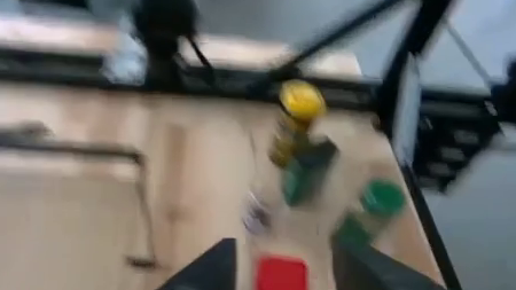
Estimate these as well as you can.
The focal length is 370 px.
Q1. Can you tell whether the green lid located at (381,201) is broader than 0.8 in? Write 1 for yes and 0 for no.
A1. 1

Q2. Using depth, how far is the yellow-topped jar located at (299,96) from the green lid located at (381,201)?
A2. Around 16.2 cm.

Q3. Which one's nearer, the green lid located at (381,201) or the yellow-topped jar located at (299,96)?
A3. The green lid.

